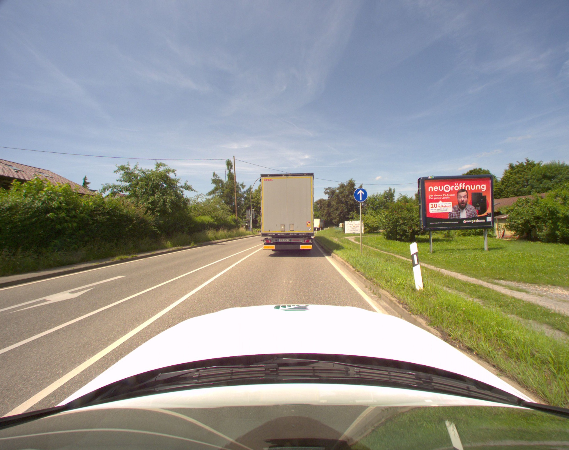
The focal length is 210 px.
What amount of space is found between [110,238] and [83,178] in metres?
61.2

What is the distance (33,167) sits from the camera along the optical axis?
28.3 metres

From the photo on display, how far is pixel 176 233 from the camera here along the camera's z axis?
16646 mm

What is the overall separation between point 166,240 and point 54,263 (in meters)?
7.34

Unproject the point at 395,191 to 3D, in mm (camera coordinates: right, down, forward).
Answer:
(21875, -6406, 43413)

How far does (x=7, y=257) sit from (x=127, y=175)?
10110 millimetres

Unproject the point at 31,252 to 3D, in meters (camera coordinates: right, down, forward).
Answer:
(-9.40, 1.03, 7.80)

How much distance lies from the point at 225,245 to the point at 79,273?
969cm

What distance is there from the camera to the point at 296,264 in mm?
8265

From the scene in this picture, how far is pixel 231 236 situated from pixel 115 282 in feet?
65.4

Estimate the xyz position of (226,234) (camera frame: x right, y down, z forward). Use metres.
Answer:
(-7.17, 1.19, 24.62)

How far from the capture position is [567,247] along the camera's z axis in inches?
445

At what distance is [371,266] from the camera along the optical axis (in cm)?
643

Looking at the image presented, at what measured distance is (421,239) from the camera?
730 inches

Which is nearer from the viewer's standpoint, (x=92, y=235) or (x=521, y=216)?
(x=92, y=235)

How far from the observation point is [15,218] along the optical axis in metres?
7.20

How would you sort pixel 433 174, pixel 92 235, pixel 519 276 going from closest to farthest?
pixel 519 276
pixel 92 235
pixel 433 174

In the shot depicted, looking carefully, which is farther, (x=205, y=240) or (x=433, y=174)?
(x=205, y=240)

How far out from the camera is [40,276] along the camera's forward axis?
637cm

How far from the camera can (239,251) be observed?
12.5 m

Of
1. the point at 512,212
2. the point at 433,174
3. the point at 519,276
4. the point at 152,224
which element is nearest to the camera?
the point at 519,276

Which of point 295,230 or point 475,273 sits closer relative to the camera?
point 475,273

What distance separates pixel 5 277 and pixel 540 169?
56732mm
